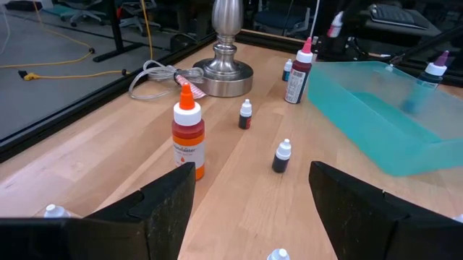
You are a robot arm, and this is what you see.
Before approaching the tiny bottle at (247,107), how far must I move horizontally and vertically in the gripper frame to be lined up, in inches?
In the gripper's own frame, pointing the fingers straight at the tiny bottle at (247,107) calls for a shift of 0.4 in to the right and 1.2 in down.

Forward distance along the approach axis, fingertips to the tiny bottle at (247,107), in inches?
Estimated 10.0 in.

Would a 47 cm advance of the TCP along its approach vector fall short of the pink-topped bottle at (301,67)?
Nope.

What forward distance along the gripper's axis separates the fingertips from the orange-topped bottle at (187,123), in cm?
12.6 cm in the pointing direction.

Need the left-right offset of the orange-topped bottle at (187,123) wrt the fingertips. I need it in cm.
For the orange-topped bottle at (187,123): 5.7 cm to the left.

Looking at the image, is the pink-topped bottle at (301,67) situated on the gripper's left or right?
Easy: right.

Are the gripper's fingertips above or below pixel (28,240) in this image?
The gripper's fingertips appear above pixel (28,240) in the image.

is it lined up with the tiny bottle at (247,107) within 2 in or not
Yep.

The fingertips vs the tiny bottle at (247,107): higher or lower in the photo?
The fingertips are lower in the photo.

